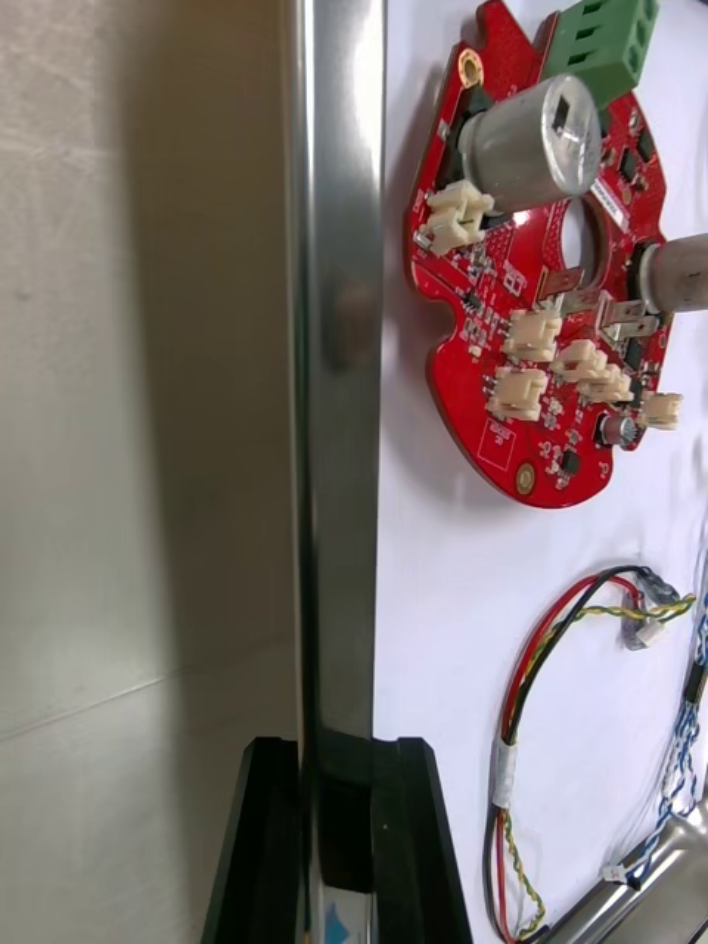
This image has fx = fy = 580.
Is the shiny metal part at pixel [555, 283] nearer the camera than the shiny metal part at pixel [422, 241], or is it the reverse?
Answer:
The shiny metal part at pixel [422, 241].
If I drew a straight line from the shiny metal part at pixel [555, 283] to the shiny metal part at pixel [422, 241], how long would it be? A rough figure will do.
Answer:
0.04 m.
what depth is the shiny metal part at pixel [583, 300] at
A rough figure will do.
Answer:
0.15 m.
